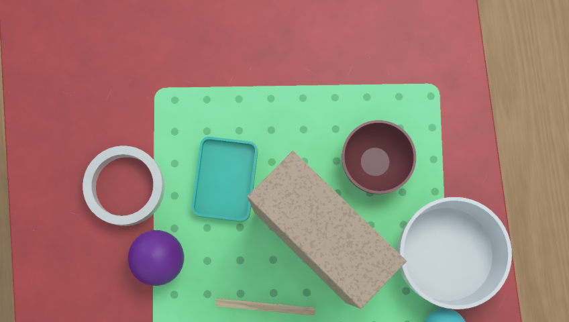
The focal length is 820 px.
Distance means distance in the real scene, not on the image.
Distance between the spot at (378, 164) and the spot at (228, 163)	0.188 m
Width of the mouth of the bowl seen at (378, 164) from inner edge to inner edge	0.083 m
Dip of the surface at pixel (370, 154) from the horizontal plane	0 degrees
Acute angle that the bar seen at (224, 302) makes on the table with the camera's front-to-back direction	84 degrees
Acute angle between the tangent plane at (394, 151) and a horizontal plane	41 degrees
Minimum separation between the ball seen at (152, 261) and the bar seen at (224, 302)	0.057 m
